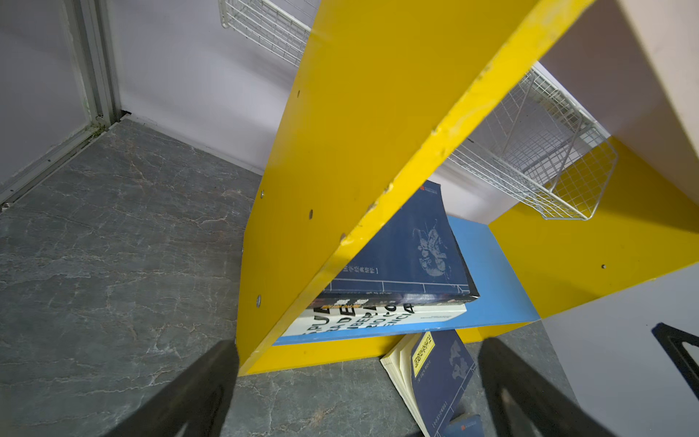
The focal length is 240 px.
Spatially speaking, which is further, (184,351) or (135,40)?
(135,40)

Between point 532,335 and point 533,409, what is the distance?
0.78m

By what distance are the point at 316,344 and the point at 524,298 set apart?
1.290 ft

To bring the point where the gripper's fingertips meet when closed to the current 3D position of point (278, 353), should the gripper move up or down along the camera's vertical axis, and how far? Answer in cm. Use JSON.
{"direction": "down", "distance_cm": 12.3}

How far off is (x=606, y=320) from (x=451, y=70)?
0.91m

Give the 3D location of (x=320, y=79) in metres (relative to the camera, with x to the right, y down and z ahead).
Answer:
(-0.024, -0.089, 0.172)

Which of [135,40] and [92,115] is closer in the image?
[135,40]

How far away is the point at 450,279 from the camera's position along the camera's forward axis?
258mm

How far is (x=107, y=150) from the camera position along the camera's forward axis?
38.4cm

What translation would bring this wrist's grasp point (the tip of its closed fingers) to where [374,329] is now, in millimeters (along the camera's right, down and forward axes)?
(24, 67, 178)

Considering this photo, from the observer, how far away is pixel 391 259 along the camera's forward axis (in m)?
0.23

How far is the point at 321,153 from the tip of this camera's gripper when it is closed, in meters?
0.10

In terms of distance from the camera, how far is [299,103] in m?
0.21

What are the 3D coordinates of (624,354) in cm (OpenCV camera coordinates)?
(65.8, 31.7, 59.5)

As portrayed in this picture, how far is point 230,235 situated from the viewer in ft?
1.33

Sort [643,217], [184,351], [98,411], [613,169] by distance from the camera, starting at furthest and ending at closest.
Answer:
[613,169]
[643,217]
[184,351]
[98,411]

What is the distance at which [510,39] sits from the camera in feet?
0.16

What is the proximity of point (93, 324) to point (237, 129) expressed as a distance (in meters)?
0.35

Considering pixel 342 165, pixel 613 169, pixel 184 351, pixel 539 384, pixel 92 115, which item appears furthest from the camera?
pixel 92 115

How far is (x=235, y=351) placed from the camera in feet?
0.31

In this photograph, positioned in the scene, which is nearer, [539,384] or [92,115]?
[539,384]

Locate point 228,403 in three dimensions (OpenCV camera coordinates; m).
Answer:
(-0.046, 0.064, 0.089)

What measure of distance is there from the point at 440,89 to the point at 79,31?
0.54m

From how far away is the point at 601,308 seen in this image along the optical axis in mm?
661

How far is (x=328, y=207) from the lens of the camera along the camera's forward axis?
4.68 inches

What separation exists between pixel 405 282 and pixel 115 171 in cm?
45.2

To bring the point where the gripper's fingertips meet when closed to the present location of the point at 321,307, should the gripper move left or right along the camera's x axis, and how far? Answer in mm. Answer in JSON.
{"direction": "left", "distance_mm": 26}
